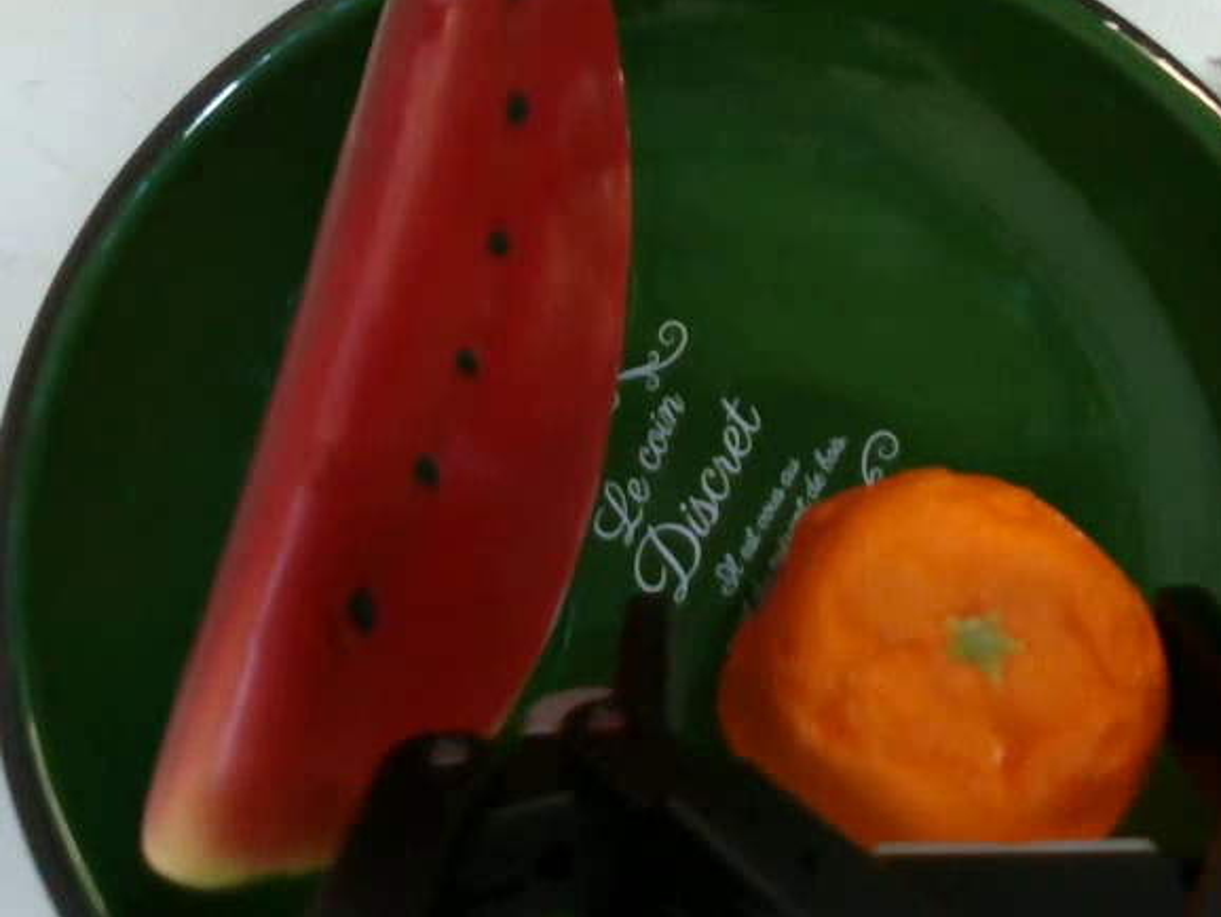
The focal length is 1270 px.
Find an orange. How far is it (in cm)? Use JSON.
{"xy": [945, 672], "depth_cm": 17.4}
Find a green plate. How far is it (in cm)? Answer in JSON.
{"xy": [955, 229], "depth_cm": 24.1}
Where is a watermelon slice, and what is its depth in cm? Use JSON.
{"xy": [419, 491], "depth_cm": 17.2}
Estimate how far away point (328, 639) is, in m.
0.156
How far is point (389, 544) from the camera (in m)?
0.166
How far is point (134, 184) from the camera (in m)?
0.219
